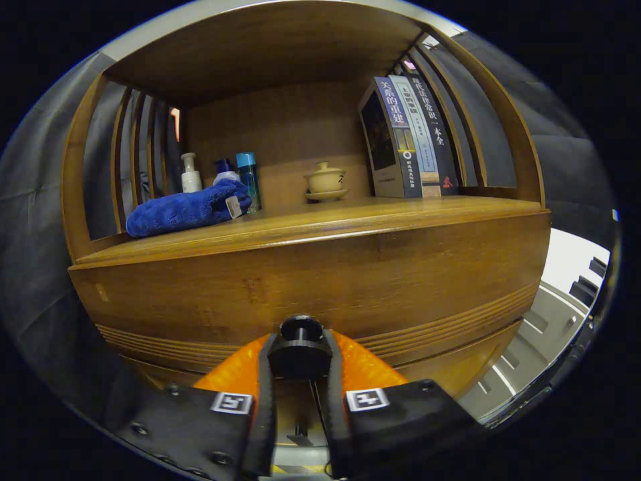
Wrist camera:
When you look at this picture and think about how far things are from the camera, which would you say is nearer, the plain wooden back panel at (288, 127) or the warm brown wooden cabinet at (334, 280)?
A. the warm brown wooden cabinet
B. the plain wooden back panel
A
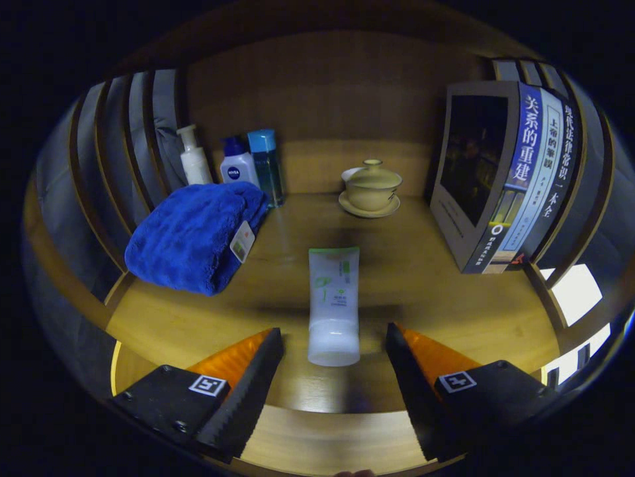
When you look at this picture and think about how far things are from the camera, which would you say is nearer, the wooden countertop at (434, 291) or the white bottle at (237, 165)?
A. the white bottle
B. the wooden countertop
B
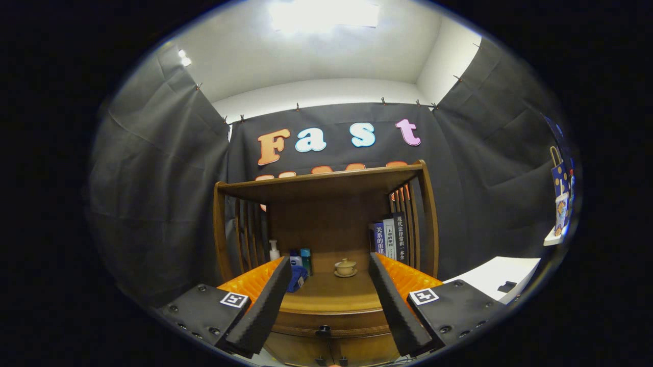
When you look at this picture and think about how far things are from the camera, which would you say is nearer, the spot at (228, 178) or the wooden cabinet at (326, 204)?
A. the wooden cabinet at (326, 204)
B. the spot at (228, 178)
A
